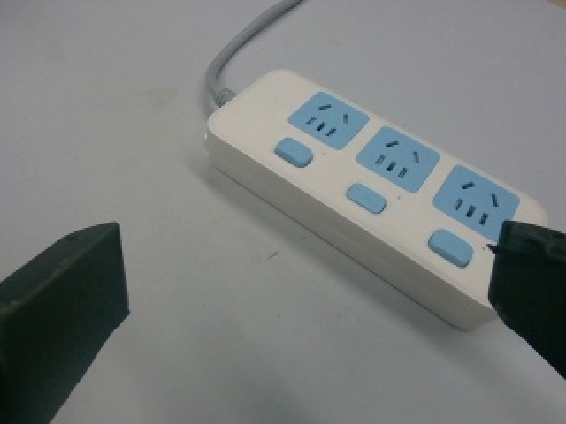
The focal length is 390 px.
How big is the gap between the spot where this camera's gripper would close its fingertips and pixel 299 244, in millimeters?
85

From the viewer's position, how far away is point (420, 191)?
0.18 m

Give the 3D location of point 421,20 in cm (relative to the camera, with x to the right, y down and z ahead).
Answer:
(12.1, -16.7, 33.6)

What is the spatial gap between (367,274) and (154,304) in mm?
101

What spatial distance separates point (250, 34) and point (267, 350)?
0.24 meters

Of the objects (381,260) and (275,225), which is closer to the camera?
(381,260)

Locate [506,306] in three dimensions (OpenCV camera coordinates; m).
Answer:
(0.050, 0.021, 0.087)

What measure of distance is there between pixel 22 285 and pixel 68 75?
243 mm

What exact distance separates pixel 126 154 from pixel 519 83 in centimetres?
28.6

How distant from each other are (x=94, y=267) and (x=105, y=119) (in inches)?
7.34

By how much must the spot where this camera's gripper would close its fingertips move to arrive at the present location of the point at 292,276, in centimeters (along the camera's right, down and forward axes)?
(-0.1, 2.5, 7.4)

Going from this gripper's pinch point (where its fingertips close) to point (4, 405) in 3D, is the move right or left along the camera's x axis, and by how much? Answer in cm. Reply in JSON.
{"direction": "left", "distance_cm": 4.8}

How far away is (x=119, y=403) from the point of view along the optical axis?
0.15 meters

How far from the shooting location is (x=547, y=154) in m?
0.25

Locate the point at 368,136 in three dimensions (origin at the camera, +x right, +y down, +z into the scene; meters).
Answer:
(0.045, -0.040, 0.204)

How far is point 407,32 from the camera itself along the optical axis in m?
0.32

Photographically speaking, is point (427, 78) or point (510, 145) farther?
point (427, 78)

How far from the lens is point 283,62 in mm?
283

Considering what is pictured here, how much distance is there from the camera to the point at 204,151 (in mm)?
227

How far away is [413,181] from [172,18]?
0.781 ft

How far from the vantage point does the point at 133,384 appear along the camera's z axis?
15.2cm

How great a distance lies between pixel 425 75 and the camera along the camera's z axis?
289mm

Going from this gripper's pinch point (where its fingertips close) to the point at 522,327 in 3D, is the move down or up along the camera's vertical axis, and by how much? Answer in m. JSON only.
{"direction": "down", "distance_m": 0.019}

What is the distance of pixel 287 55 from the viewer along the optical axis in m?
0.29

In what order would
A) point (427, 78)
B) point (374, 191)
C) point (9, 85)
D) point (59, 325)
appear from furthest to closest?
point (427, 78), point (9, 85), point (374, 191), point (59, 325)

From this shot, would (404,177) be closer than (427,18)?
Yes

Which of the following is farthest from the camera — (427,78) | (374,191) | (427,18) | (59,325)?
(427,18)
